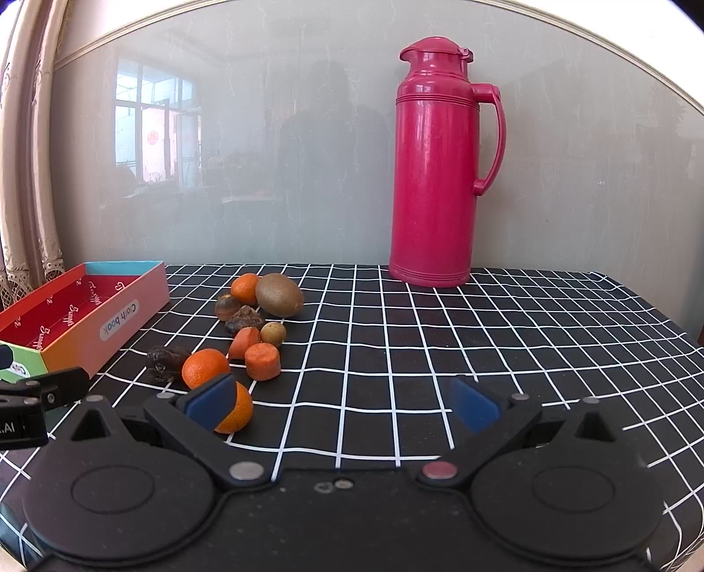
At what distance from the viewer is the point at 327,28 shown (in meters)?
0.428

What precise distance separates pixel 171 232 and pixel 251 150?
0.764 ft

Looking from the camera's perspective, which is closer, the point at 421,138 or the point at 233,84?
the point at 421,138

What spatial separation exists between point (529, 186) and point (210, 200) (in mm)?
600

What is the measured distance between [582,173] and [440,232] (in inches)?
14.98

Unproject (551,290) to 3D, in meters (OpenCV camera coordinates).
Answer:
(0.349, -0.016, 0.469)

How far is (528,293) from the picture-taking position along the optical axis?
456 mm

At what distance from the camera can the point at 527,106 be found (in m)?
0.457

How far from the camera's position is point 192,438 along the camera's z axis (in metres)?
0.065

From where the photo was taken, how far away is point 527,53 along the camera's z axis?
412 millimetres

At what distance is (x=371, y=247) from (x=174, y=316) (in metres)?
0.354

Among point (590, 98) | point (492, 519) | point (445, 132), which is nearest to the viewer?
point (492, 519)

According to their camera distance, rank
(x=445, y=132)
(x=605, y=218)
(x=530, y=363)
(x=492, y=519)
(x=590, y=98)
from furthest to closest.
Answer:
1. (x=605, y=218)
2. (x=590, y=98)
3. (x=445, y=132)
4. (x=530, y=363)
5. (x=492, y=519)

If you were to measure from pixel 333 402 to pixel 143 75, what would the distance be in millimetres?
704

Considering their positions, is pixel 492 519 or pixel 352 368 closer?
pixel 492 519

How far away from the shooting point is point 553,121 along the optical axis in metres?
0.462

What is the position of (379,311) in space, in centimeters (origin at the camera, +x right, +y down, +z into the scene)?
(4.3, 1.4, 39.8)

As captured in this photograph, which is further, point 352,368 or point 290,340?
point 290,340

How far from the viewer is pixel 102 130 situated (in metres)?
0.499

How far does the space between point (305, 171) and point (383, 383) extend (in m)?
0.408

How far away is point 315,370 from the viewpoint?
0.286 m

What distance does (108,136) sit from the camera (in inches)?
19.89

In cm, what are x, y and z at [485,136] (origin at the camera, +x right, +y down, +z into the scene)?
(25.1, -28.9, 48.9)
